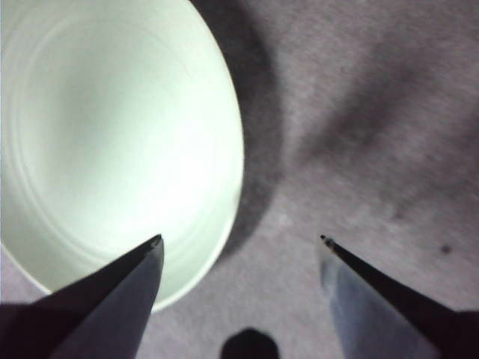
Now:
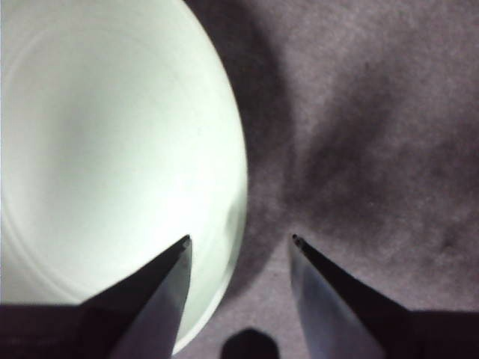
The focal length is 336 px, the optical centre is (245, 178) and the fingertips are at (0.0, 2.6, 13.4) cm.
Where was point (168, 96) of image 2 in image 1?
[177, 84]
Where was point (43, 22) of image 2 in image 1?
[66, 10]
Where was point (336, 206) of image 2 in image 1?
[314, 183]
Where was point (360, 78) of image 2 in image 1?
[336, 79]
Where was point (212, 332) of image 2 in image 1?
[208, 285]
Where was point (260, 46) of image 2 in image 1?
[257, 46]
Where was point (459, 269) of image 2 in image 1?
[407, 236]
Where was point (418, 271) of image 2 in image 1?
[375, 237]
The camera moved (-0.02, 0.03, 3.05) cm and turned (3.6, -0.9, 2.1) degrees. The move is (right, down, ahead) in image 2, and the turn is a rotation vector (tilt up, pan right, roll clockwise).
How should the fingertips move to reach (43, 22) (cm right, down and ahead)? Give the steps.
Match in image 1: (66, 10)
Lens distortion: small
With the camera's turn undone = (66, 10) rotated by (-3.6, 0.9, -2.1) degrees = (72, 43)
Disparity in x = 72 - 43 = 29 px
Pixels from centre = 72 - 245 = -173 px
Depth = (focal length × move right - pixels from centre × move ahead) / disparity = (336 × (-0.02) - (-173) × 3.05) / 29 = (-6.72 - (-527.65)) / 29 = 520.93 / 29 = 18.0 cm
Right of the camera = (x - centre x) × depth / focal length = (43 - 245) × 18.0 / 336 = -10.8 cm
Down from the camera = (y - centre y) × depth / focal length = (22 - 178) × 18.0 / 336 = -8.4 cm
From the fingertips = (right, down, depth) - fingertips = (-10.8, -8.4, 18.0) - (0.0, 2.6, 13.4) = (-10.8, -11.0, 4.6) cm
Is that point where the fingertips would close? no
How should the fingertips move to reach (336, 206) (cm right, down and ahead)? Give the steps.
Match in image 1: (314, 183)
Lens distortion: small
With the camera's turn undone = (314, 183) rotated by (-3.6, 0.9, -2.1) degrees = (320, 202)
Disparity in x = 320 - 336 = -16 px
Pixels from centre = 320 - 245 = 75 px
Depth = (focal length × move right - pixels from centre × move ahead) / disparity = (336 × (-0.02) - 75 × 3.05) / (-16) = (-6.72 - 228.75) / (-16) = -235.47 / (-16) = 14.7 cm
Right of the camera = (x - centre x) × depth / focal length = (336 - 245) × 14.7 / 336 = 4.0 cm
Down from the camera = (y - centre y) × depth / focal length = (206 - 178) × 14.7 / 336 = 1.2 cm
From the fingertips = (right, down, depth) - fingertips = (4.0, 1.2, 14.7) - (0.0, 2.6, 13.4) = (4.0, -1.4, 1.3) cm
Is that point where the fingertips would close? no
